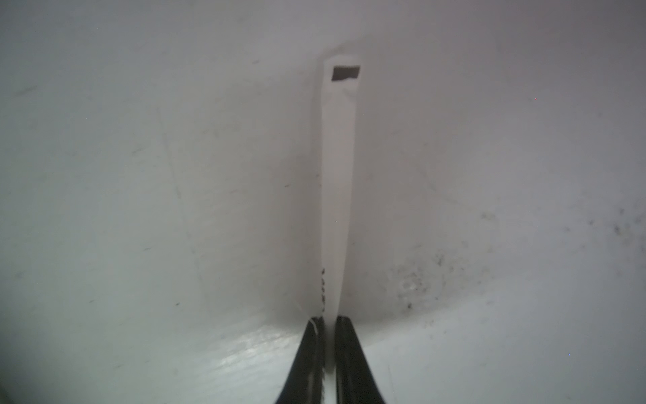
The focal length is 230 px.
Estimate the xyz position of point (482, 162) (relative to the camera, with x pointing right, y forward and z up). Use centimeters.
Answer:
(6.4, 9.0, 1.4)

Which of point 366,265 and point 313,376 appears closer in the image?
point 313,376

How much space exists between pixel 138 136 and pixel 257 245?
0.192ft

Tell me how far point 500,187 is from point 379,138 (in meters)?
0.05

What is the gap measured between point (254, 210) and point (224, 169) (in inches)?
0.73

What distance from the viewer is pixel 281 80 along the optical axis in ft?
0.28

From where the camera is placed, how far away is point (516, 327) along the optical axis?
0.327ft

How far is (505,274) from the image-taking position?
96mm

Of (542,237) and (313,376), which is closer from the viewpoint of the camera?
(313,376)

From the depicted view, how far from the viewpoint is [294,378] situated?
6.4 centimetres

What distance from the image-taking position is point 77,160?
85mm

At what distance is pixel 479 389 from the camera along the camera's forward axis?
104mm

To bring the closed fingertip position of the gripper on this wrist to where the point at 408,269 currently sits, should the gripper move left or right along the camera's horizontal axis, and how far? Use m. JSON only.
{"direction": "right", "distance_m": 0.036}

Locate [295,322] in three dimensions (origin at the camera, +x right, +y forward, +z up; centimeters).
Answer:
(-1.2, 9.9, -4.9)

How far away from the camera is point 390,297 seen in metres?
0.10

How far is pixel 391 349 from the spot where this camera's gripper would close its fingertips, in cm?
3.3

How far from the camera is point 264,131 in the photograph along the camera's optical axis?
86 millimetres

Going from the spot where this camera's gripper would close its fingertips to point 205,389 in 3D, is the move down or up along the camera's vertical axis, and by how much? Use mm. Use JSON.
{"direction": "down", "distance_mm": 27}

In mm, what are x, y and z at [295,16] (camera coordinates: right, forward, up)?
(-10, 81, 62)

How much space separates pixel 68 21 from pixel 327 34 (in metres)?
0.09

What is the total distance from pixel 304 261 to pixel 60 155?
0.10m

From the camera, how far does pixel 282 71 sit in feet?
0.27

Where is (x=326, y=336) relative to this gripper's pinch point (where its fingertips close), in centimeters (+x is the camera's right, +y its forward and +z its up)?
(0.1, 0.3, -0.4)

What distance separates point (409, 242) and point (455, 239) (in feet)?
0.06
